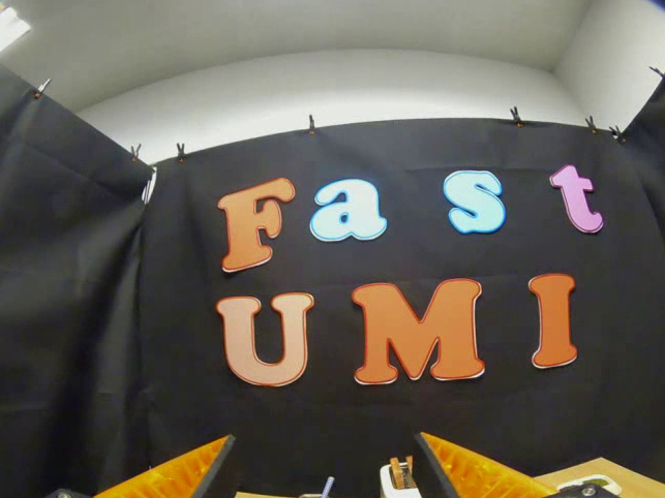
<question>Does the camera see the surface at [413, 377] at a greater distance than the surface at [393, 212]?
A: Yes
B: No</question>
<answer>B</answer>
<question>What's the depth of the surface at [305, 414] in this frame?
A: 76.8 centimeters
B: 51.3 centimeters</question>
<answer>A</answer>
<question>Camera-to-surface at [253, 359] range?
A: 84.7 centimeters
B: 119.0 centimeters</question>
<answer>A</answer>
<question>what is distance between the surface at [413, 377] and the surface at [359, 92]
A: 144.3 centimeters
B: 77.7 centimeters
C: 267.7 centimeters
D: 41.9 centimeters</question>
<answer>A</answer>
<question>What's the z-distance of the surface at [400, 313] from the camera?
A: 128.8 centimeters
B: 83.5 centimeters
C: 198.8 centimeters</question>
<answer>B</answer>
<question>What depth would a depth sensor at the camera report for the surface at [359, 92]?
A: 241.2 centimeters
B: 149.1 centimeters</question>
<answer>B</answer>
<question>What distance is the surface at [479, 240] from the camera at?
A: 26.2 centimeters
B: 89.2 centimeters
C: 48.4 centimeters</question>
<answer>B</answer>
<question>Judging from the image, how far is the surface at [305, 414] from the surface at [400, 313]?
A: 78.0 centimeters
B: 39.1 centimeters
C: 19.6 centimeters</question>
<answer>B</answer>
